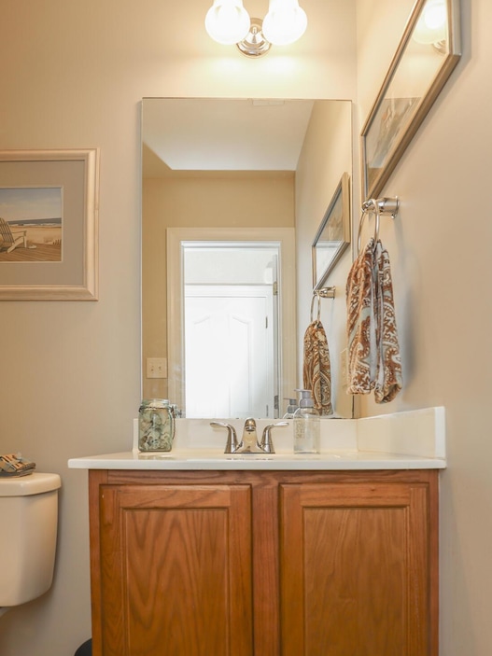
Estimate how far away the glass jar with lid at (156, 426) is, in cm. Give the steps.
Endpoints: (156, 399), (156, 453)
True span ≈ 16.0 cm
Span in the image = 453 − 399 = 54 px
Focal length ≈ 620 px
Distance from the camera = focal length × true span / span in the image = 620 × 16.0 / 54 = 183.7 cm
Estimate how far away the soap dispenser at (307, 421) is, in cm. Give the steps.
Endpoints: (306, 389), (306, 453)
True span ≈ 18.6 cm
Span in the image = 453 − 389 = 64 px
Distance from the camera = focal length × true span / span in the image = 620 × 18.6 / 64 = 180.2 cm
